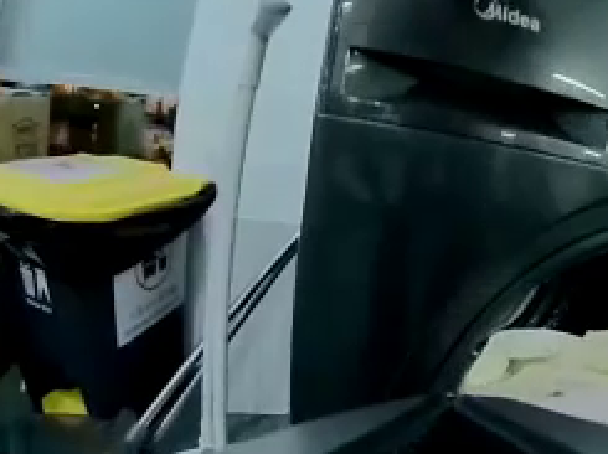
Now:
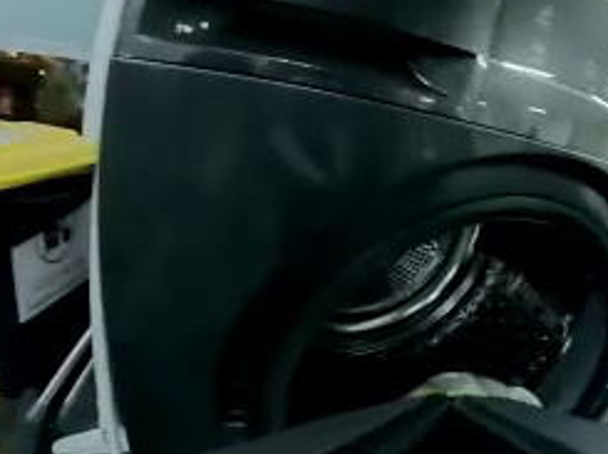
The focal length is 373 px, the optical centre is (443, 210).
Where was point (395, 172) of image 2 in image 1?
[554, 212]
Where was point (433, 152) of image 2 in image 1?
[582, 194]
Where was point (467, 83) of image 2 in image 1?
[606, 136]
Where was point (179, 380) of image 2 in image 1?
[355, 400]
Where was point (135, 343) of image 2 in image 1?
[319, 368]
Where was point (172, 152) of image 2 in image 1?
[377, 199]
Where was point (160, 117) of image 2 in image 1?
[368, 169]
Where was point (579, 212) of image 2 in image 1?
out of view
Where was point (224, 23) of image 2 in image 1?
[419, 89]
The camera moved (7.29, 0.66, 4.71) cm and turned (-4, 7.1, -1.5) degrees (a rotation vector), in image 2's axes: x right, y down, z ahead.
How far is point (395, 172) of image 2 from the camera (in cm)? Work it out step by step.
Match in image 1: (554, 212)
Lens distortion: small
Without the rotation = (554, 212) rotated by (4, -7.1, 1.5) degrees = (506, 188)
Disparity in x = 506 - 395 = 111 px
Pixels from centre = 506 - 443 = 63 px
Depth = (focal length * move right - pixels from centre * move ahead) / disparity = (373 * 7.29 - 63 * 4.71) / 111 = (2719.17 - 296.73) / 111 = 2422.44 / 111 = 21.8 cm
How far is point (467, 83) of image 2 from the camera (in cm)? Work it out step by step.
Match in image 1: (606, 136)
Lens distortion: too large to triangulate
Depth ~ 21.7 cm
